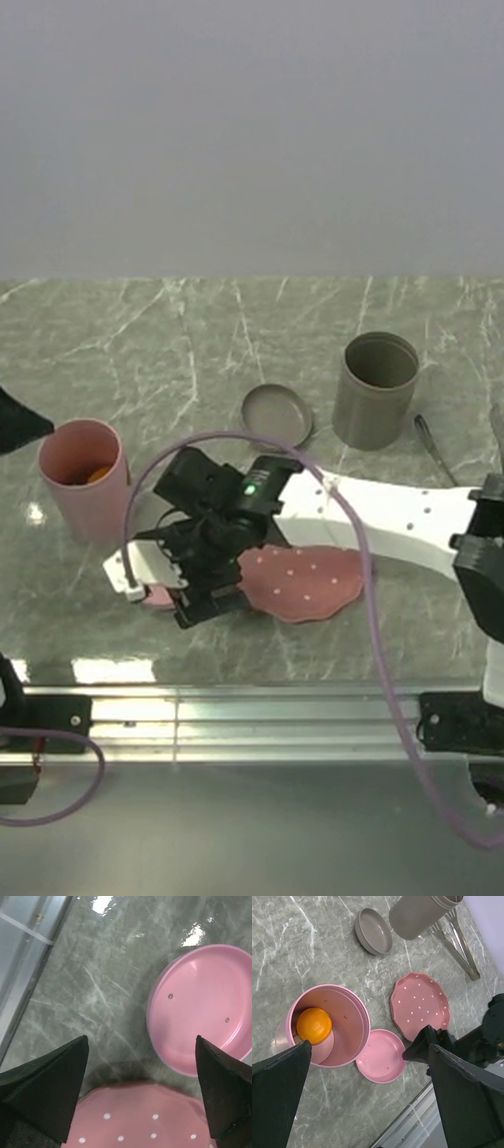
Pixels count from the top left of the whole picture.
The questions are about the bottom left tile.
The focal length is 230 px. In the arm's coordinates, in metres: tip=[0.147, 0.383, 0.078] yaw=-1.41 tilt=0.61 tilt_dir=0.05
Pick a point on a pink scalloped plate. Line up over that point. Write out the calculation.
Pink scalloped plate: pixel (144, 1119)
Spot straight below the gripper: (138, 1014)
Gap right in the image ~ 0.005 m
Gap up in the image ~ -0.112 m
Image right, in the arm's axes = (cos(yaw), sin(yaw)) = (cos(-1.41), sin(-1.41)) = (0.160, -0.987)
Image up, in the arm's axes = (-sin(yaw), cos(yaw)) = (0.987, 0.160)
Move = gap right * image right + gap up * image up = 0.005 * (0.160, -0.987) + (-0.112) * (0.987, 0.160) = (-0.110, -0.023) m
New position = tip + move = (0.147, 0.383) + (-0.110, -0.023) = (0.037, 0.360) m
Distance to move = sqrt((-0.110)**2 + (-0.023)**2) = 0.112 m
Already lined up (within 0.02 m)? 0.112 >= 0.02, so no
